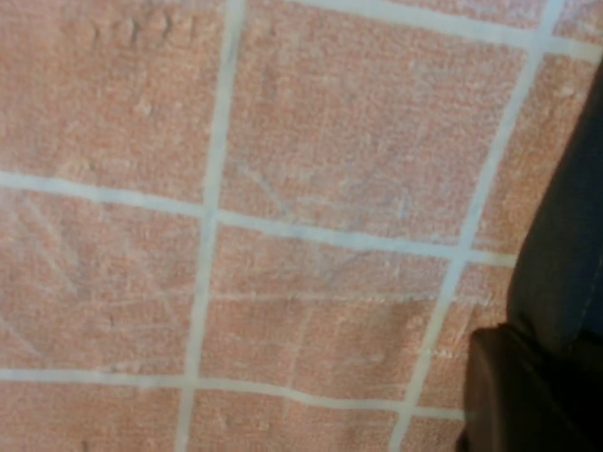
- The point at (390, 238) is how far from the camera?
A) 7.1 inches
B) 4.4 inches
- B) 4.4 inches
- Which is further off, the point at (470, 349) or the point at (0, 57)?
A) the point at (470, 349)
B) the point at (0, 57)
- A) the point at (470, 349)
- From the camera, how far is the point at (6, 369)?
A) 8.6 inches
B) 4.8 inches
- B) 4.8 inches
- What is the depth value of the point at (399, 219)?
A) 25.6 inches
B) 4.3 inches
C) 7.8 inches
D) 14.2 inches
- B) 4.3 inches
